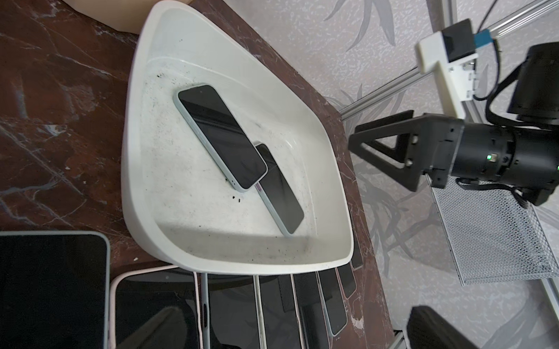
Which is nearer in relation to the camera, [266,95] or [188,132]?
[188,132]

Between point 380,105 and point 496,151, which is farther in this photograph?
point 380,105

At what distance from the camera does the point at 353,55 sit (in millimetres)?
709

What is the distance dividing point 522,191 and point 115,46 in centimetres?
47.0

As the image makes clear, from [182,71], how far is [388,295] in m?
0.791

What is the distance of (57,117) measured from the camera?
0.719ft

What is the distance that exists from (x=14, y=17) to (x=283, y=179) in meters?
0.334

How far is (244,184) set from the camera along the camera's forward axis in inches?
13.41

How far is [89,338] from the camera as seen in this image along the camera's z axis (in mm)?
178

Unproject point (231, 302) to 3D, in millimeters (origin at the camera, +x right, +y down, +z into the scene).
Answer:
(-55, 139, 271)

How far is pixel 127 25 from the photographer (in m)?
0.282

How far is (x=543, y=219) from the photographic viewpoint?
54.1 centimetres

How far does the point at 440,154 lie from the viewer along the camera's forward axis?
219mm

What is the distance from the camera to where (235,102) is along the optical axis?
40.9 centimetres

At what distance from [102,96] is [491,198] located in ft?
2.711

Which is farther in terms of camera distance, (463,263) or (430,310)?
(463,263)

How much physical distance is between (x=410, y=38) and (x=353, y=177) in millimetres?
418

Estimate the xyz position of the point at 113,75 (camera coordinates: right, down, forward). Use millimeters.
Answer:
(-176, -99, 270)

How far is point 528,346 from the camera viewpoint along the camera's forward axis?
19.92 inches

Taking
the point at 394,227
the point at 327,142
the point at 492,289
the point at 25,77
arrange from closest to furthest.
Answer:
the point at 25,77, the point at 327,142, the point at 492,289, the point at 394,227

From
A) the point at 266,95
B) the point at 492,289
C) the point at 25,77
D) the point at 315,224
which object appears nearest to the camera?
the point at 25,77

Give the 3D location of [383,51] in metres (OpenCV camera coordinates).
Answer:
(0.321, -0.351, 0.716)

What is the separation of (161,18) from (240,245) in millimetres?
245
